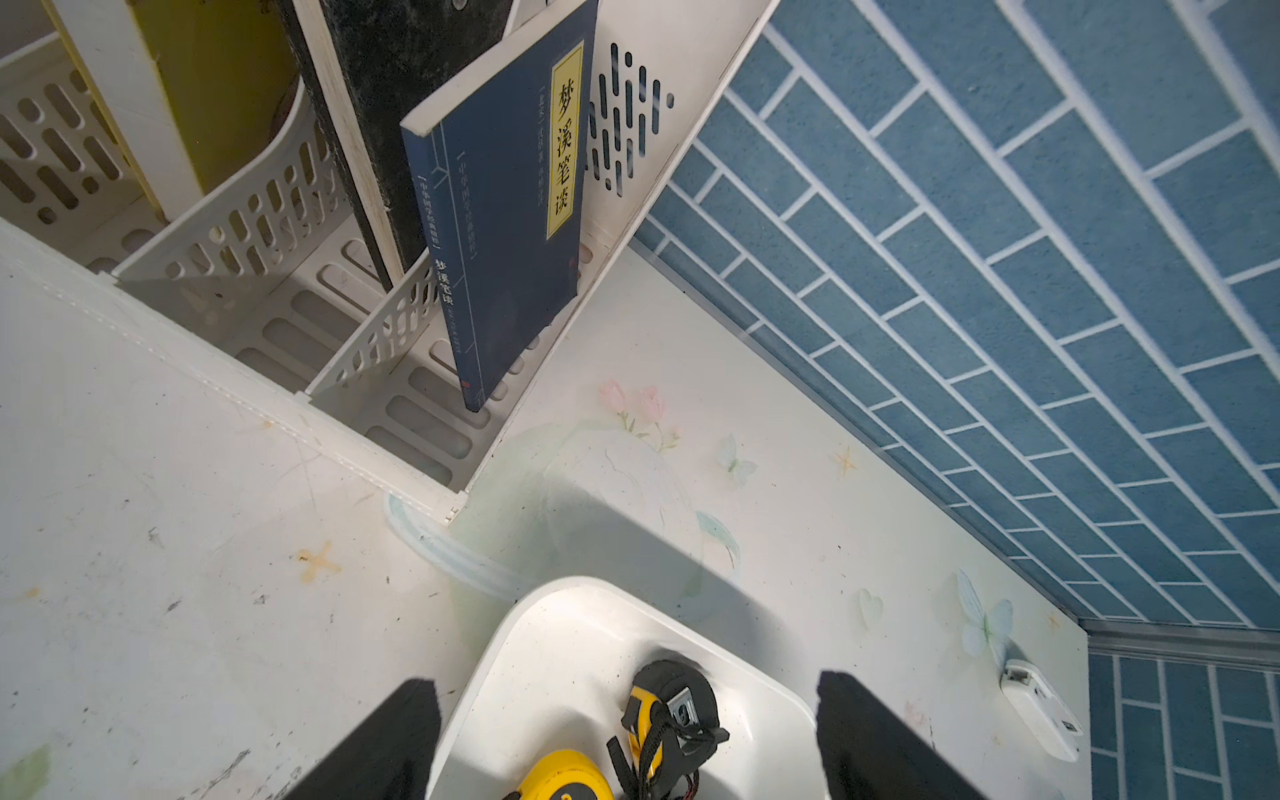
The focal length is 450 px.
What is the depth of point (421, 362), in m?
0.30
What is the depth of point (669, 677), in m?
0.30
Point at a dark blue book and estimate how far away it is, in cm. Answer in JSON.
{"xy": [495, 148], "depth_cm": 18.8}
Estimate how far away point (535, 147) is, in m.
0.21
